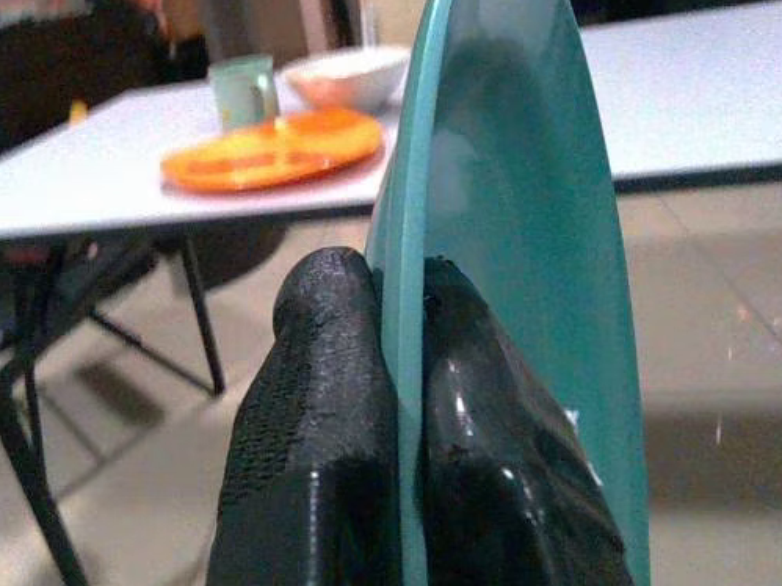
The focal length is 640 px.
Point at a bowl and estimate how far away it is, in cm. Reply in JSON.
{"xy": [356, 77], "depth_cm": 71.2}
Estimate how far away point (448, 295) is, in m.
0.075
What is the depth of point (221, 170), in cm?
62.1
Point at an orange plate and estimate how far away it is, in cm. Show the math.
Position in the image: (286, 149)
Opposite edges: (167, 179), (380, 126)
Size in pixels = √((380 - 167)² + (179 - 126)²) = 219 px
Physical size ≈ 21.9 cm
Distance = focal length × physical size / size in pixels = 640 × 21.9 / 219 = 64.0 cm
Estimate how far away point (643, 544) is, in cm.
18.6
